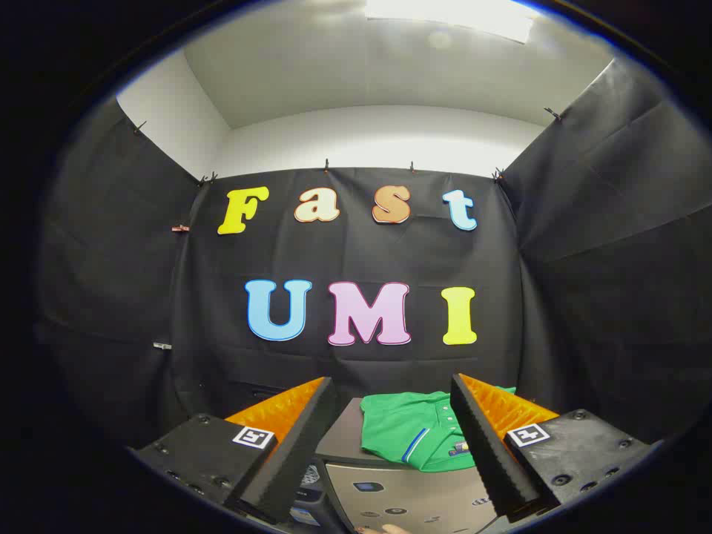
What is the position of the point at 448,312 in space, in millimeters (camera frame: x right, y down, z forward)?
(404, 231, 999)

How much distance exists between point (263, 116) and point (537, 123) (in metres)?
3.120

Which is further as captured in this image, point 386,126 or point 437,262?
point 386,126

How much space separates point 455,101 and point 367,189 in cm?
181.8

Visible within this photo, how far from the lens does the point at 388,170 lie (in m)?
1.335

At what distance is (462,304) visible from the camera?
1.000 metres

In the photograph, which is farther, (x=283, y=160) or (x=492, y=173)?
(x=283, y=160)

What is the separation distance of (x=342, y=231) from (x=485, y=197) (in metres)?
0.851

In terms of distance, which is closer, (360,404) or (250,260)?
(360,404)

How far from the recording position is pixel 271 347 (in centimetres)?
99.3

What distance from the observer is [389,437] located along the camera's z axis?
31.6 centimetres

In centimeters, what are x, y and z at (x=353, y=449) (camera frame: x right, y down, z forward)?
(-2.2, 35.5, 30.3)

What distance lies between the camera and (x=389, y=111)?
1.897 meters

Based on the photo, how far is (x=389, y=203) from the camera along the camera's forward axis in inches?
48.76

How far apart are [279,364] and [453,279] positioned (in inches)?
35.83

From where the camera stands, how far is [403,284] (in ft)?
3.499

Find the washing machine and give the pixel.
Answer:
(403, 498)

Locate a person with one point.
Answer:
(389, 529)

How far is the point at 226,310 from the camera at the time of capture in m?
1.064
